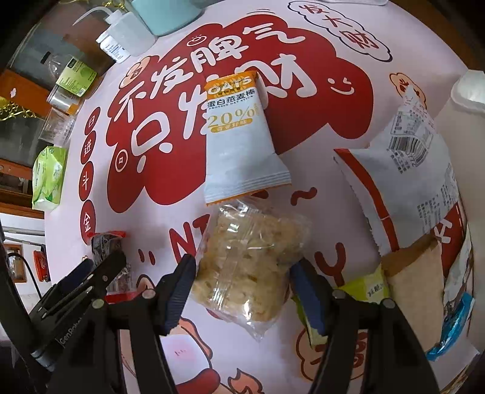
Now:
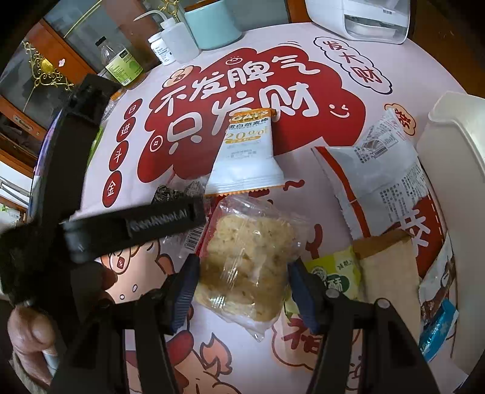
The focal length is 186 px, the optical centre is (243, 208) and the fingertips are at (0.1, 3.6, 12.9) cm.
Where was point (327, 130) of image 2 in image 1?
[332, 113]
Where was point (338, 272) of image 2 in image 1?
[368, 299]
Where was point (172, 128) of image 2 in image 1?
[136, 138]
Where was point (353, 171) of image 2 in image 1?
[386, 183]
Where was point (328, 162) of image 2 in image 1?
[354, 171]
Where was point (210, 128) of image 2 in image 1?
[180, 129]
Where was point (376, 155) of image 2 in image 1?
[417, 163]
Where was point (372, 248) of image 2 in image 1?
[401, 261]
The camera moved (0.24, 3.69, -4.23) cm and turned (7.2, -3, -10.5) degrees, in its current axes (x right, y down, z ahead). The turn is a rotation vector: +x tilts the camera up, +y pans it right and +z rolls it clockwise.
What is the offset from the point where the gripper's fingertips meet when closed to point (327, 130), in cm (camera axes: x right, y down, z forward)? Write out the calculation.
Same point in image 1: (332, 113)
Lens distortion: too large to triangulate
Estimated depth ≈ 17.3 cm
Right of the camera ≈ 9.1 cm
Down from the camera ≈ -8.5 cm
Offset = (right, down, depth) − fingertips = (9.1, -8.5, 17.3) − (0.1, 3.6, 12.9) = (9.0, -12.1, 4.4) cm
Between the fingers? no
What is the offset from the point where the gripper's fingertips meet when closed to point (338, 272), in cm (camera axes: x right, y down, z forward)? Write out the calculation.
Same point in image 1: (368, 299)
Lens distortion: too large to triangulate
Estimated depth ≈ 11.9 cm
Right of the camera ≈ 7.1 cm
Down from the camera ≈ 4.7 cm
Offset = (right, down, depth) − fingertips = (7.1, 4.7, 11.9) − (0.1, 3.6, 12.9) = (7.0, 1.1, -1.0) cm
Between the fingers? no
